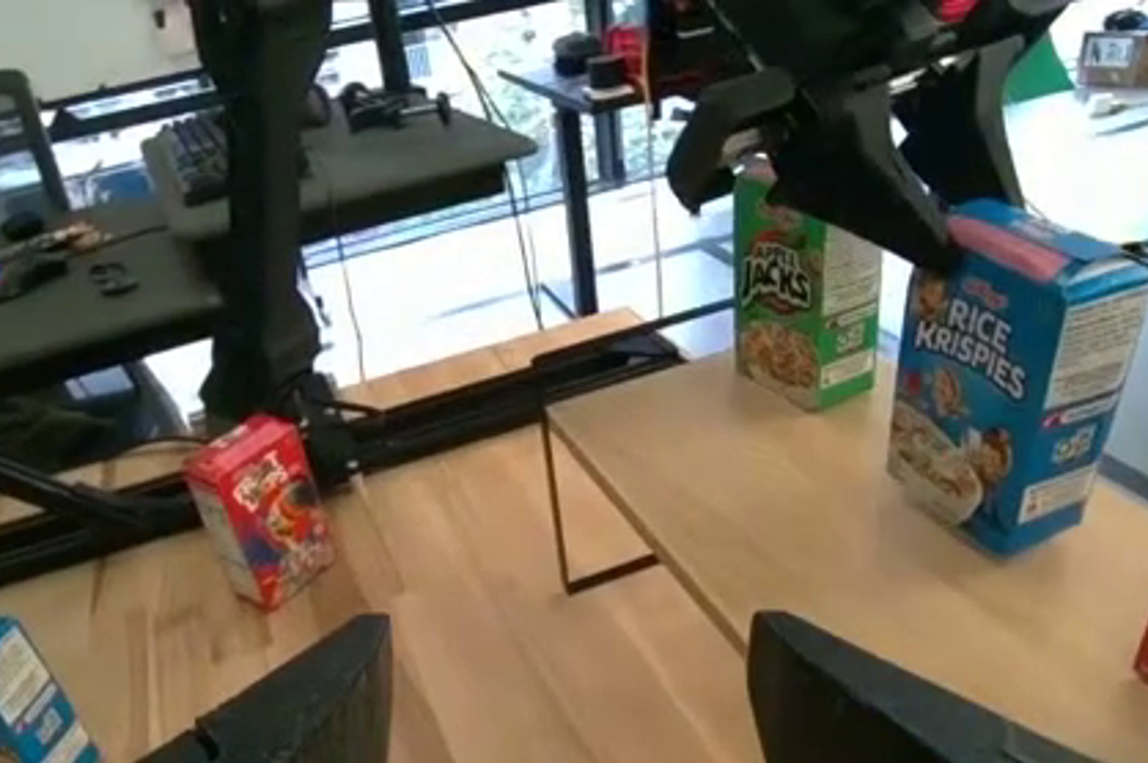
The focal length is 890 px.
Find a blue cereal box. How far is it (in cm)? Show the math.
Pixel: (1020, 330)
Edges: (956, 526), (1052, 225)
Size in the image = sqrt((1052 - 956)^2 + (526 - 225)^2) = 316 px
True size ≈ 12.6 cm
Distance = focal length * true size / size in the image = 890 * 12.6 / 316 = 35.5 cm
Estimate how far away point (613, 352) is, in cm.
88.9
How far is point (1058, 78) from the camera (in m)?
3.73
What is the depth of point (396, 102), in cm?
133.7
